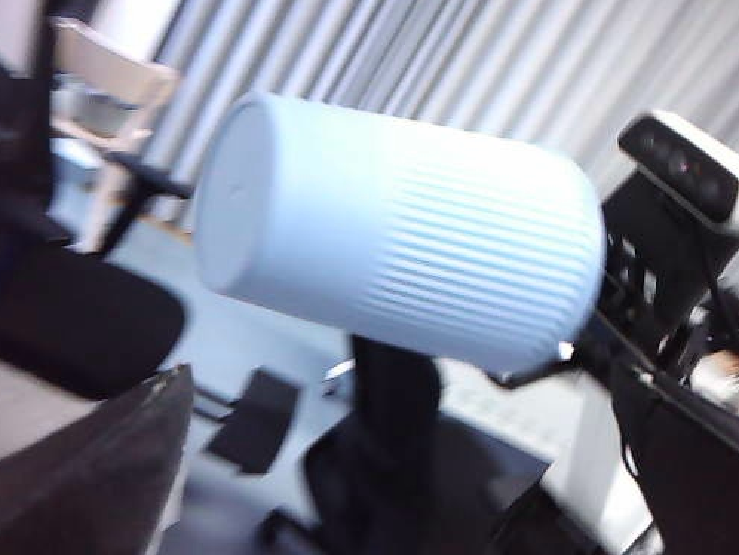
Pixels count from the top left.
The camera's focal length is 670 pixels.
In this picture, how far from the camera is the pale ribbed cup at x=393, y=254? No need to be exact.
208 mm

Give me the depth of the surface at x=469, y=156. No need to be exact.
218 mm

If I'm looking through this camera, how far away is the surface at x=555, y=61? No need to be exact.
3156 mm

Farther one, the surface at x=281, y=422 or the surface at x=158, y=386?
the surface at x=281, y=422

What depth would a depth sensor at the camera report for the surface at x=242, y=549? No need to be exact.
2139 mm

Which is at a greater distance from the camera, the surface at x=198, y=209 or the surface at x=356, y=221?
the surface at x=198, y=209

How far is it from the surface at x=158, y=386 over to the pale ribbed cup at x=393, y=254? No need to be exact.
102 mm

